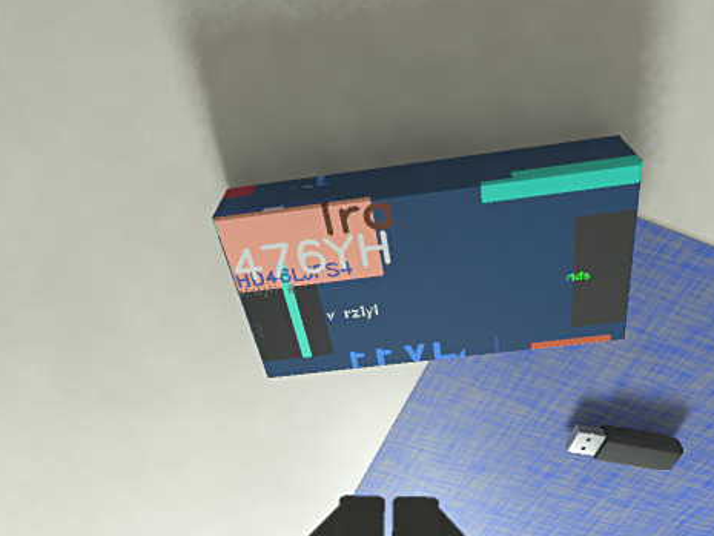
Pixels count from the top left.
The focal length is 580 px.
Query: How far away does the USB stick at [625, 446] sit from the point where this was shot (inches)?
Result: 9.0 in
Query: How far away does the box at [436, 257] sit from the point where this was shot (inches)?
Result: 6.7 in
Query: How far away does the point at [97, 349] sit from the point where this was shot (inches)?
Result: 8.9 in
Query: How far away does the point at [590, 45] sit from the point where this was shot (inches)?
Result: 6.2 in
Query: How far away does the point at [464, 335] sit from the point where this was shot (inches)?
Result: 7.4 in
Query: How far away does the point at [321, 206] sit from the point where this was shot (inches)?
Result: 6.5 in
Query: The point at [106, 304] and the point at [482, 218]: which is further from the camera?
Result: the point at [106, 304]
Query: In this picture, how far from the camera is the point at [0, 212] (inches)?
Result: 7.7 in
